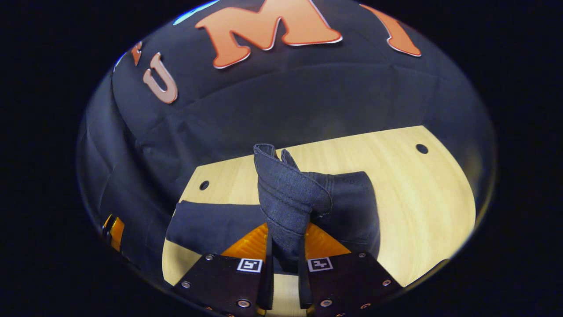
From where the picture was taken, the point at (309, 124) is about 39 cm away.
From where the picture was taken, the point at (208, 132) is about 42 cm away.
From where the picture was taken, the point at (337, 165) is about 28 cm away.
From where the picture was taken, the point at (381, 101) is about 31 cm away.
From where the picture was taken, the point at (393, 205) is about 17 cm away.
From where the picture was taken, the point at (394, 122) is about 36 cm away.
